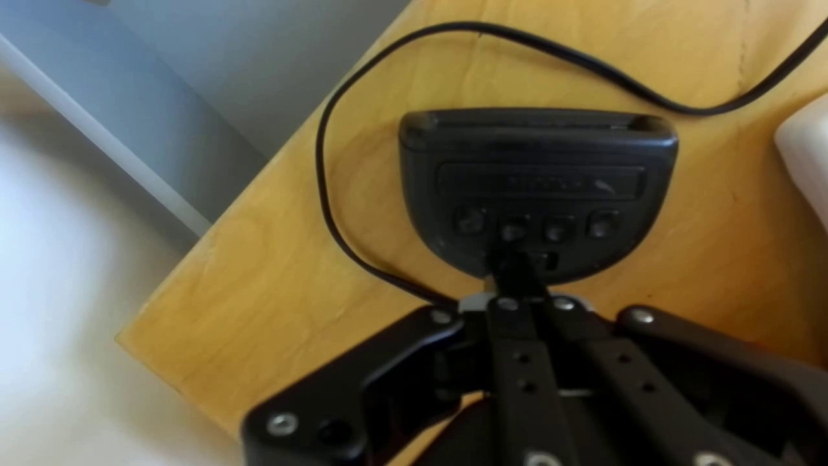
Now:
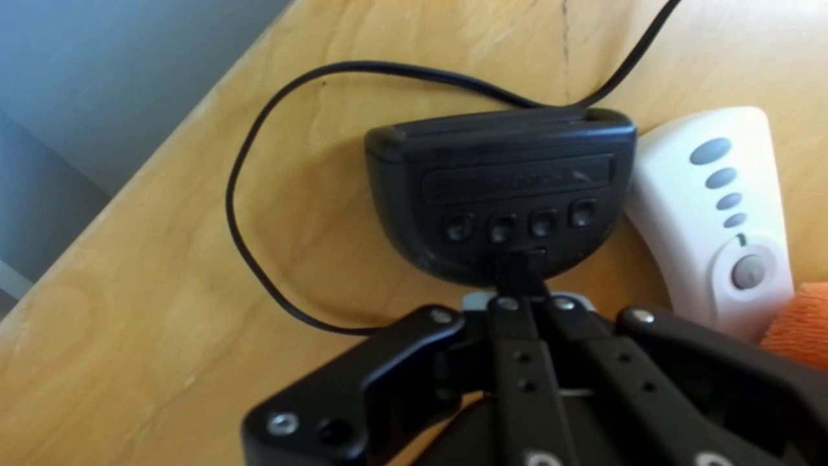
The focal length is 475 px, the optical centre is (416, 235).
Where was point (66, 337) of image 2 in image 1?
[243, 264]
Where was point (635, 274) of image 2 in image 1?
[800, 245]
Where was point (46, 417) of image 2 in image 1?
[224, 330]
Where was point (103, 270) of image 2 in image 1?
[275, 207]
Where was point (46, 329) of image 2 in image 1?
[228, 255]
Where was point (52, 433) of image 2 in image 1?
[229, 344]
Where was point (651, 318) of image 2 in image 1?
on the gripper
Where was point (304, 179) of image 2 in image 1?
hidden
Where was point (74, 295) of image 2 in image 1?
[251, 228]
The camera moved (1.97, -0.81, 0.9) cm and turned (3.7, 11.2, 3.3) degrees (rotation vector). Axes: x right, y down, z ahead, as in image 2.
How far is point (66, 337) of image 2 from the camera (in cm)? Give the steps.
Same point in image 1: (243, 264)
Lens distortion: small
With the camera's turn undone = (243, 264) rotated by (-3.7, -11.2, -3.3) degrees = (130, 313)
Disparity in x = 130 − 66 = 64 px
Pixels from centre = 130 − 416 = -286 px
Depth = (focal length × move right − pixels from centre × move ahead) / disparity = (475 × 1.97 − (-286) × 0.9) / 64 = (935.75 − (-257.4)) / 64 = 1193.15 / 64 = 18.6 cm
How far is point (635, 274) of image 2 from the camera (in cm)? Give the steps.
Same point in image 1: (800, 245)
Lens distortion: small
With the camera's turn undone = (800, 245) rotated by (-3.7, -11.2, -3.3) degrees = (667, 256)
Disparity in x = 667 − 635 = 32 px
Pixels from centre = 667 − 416 = 251 px
Depth = (focal length × move right − pixels from centre × move ahead) / disparity = (475 × 1.97 − 251 × 0.9) / 32 = (935.75 − 225.9) / 32 = 709.85 / 32 = 22.2 cm
